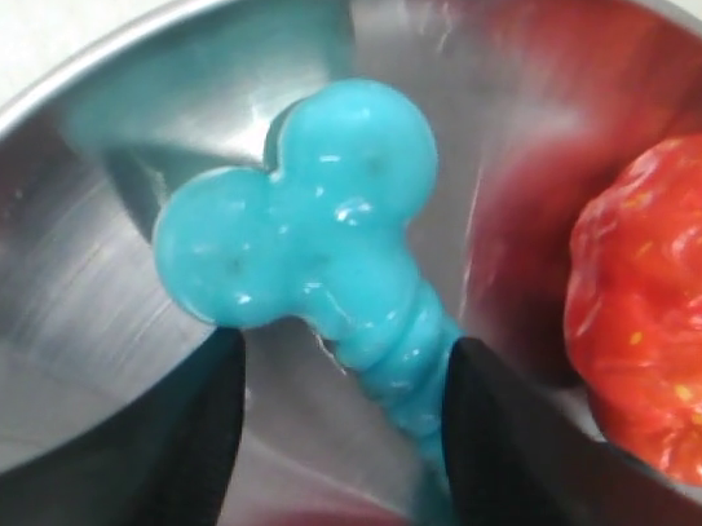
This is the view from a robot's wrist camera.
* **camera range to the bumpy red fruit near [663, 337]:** 11.5 centimetres
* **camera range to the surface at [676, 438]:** 11.6 centimetres
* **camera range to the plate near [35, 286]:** 12.1 centimetres
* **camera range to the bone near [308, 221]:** 11.3 centimetres
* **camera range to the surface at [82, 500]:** 6.2 centimetres
